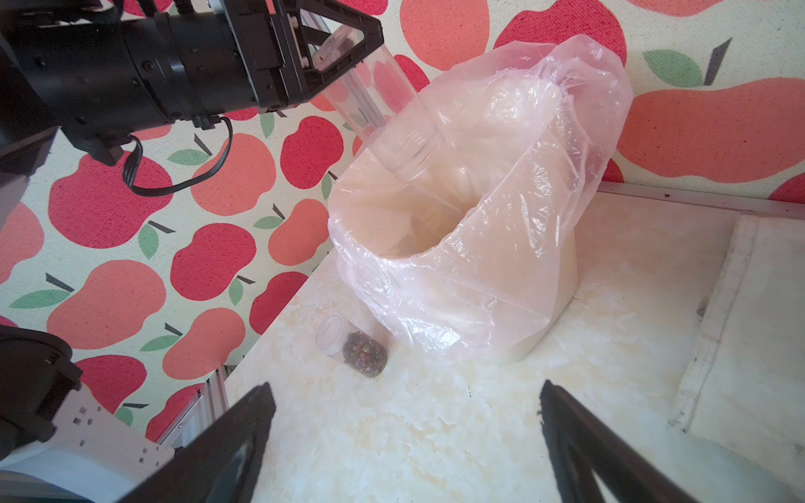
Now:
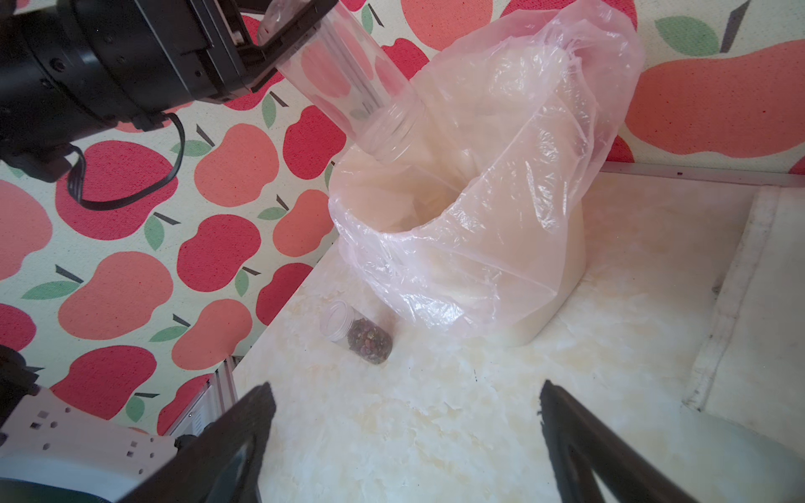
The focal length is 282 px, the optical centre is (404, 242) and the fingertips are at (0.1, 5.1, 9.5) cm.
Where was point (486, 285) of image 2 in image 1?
[482, 311]
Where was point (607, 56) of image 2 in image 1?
[598, 92]
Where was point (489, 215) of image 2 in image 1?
[485, 245]
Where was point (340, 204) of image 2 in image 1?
[340, 225]
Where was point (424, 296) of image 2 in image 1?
[422, 320]
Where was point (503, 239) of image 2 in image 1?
[499, 268]
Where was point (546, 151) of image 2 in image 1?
[540, 185]
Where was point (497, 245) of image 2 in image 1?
[493, 274]
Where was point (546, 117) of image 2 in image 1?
[540, 152]
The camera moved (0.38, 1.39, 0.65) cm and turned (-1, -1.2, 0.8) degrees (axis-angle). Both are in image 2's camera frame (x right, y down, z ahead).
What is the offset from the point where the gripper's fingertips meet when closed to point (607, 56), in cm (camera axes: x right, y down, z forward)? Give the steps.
Same point in image 1: (598, 92)
Lens distortion: small
With the camera's turn undone = (598, 92) rotated by (1, 1.2, -0.8) degrees = (607, 81)
Shift in y = 81 - 56 = 25 px
Pixels from centre = 81 - 242 = -161 px
Depth = (focal length * move down - pixels from centre * move ahead) / shift = (282 * 1.39 - (-161) * 0.65) / 25 = (391.98 - (-104.65)) / 25 = 496.63 / 25 = 19.9 cm
Right of the camera ≈ 14.4 cm
Down from the camera ≈ -12.3 cm
Offset = (right, down, depth) - fingertips = (14.4, -12.3, 19.9) - (0.1, 5.1, 9.5) = (14.3, -17.4, 10.4) cm
Would the fingertips close on that exact spot? no
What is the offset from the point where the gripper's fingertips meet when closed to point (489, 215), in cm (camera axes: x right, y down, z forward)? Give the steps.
Same point in image 1: (485, 245)
Lens distortion: small, but non-square pixels can throw off triangulation
Estimated depth ≈ 18.0 cm
Right of the camera = (x - centre x) * depth / focal length = (489 - 404) * 18.0 / 282 = 5.4 cm
Down from the camera = (y - centre y) * depth / focal length = (215 - 242) * 18.0 / 282 = -1.7 cm
Offset = (right, down, depth) - fingertips = (5.4, -1.7, 18.0) - (0.1, 5.1, 9.5) = (5.3, -6.8, 8.5) cm
Would the fingertips close on that exact spot? no
